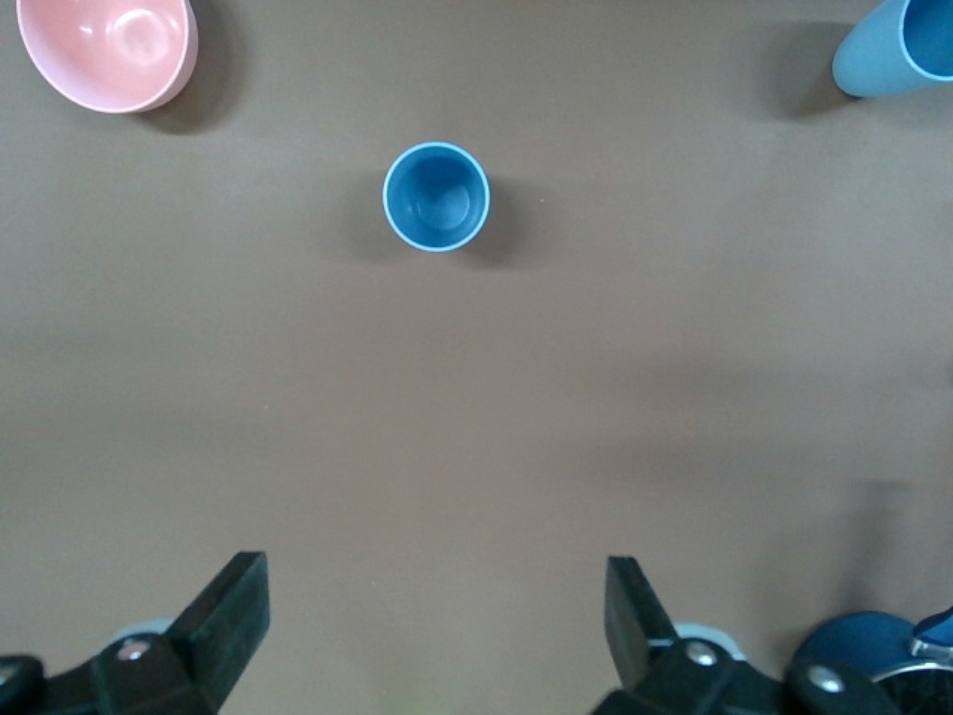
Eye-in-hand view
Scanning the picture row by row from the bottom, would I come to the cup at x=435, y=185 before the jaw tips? No.
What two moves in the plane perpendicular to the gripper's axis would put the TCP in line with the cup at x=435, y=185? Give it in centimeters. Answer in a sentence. In the gripper's own frame, pointing the fingers straight at the cup at x=435, y=185 calls for a shift of 2.6 cm to the left and 17.5 cm up.
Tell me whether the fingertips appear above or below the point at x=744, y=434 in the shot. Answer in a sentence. The fingertips appear below the point at x=744, y=434 in the shot.
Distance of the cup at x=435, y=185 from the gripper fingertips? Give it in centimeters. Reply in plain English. Straight-line range from the fingertips to the cup at x=435, y=185: 41.8 cm.
